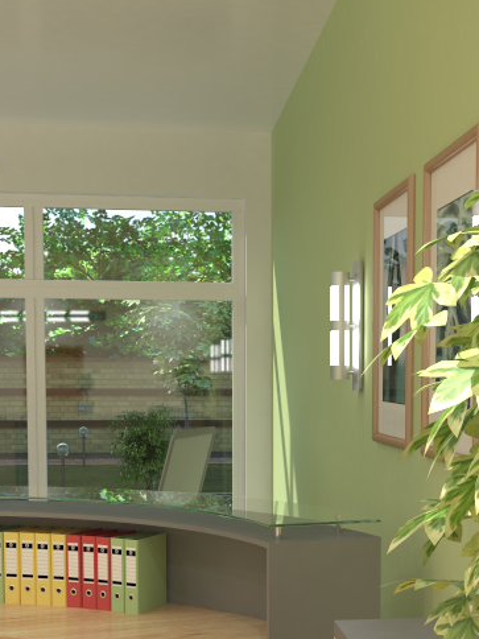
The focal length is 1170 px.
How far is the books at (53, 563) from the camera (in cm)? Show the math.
Opposite edges: (51, 531), (50, 605)
Real size ≈ 29.6 cm
Size in pixels = √((51 − 50)² + (605 − 531)²) = 74 px
Depth = focal length × real size ÷ size in pixels = 1170 × 29.6 ÷ 74 = 468.0 cm
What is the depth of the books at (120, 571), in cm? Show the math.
Opposite edges: (123, 531), (113, 611)
Real size ≈ 31.5 cm
Size in pixels = √((123 − 113)² + (611 − 531)²) = 81 px
Depth = focal length × real size ÷ size in pixels = 1170 × 31.5 ÷ 81 = 455.0 cm
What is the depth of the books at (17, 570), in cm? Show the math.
Opposite edges: (18, 529), (20, 602)
Real size ≈ 29.3 cm
Size in pixels = √((20 − 18)² + (602 − 529)²) = 73 px
Depth = focal length × real size ÷ size in pixels = 1170 × 29.3 ÷ 73 = 469.6 cm
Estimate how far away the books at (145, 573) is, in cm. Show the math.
Opposite edges: (145, 532), (145, 612)
Real size ≈ 30.5 cm
Size in pixels = 612 − 532 = 80 px
Depth = focal length × real size ÷ size in pixels = 1170 × 30.5 ÷ 80 = 446.1 cm
